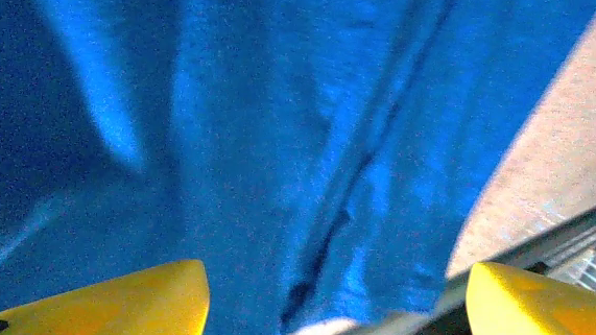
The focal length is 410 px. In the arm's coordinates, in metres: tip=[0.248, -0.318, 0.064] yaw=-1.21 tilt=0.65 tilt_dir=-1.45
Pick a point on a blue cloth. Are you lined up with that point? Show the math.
Blue cloth: at (276, 82)
Spot straight below the gripper: (242, 167)
Error right in the image ≈ 0.015 m
Error up in the image ≈ 0.024 m
Image right, in the arm's axes = (cos(yaw), sin(yaw)) = (cos(-1.21), sin(-1.21)) = (0.353, -0.936)
Image up, in the arm's axes = (-sin(yaw), cos(yaw)) = (0.936, 0.353)
Move = error right · image right + error up · image up = 0.015 · (0.353, -0.936) + 0.024 · (0.936, 0.353) = (0.028, -0.006) m
New position = tip + move = (0.248, -0.318) + (0.028, -0.006) = (0.276, -0.324) m
Length of the move = √(0.028² + (-0.006)²) = 0.029 m
Lined up (within 0.02 m)? 0.029 ≥ 0.02, so no
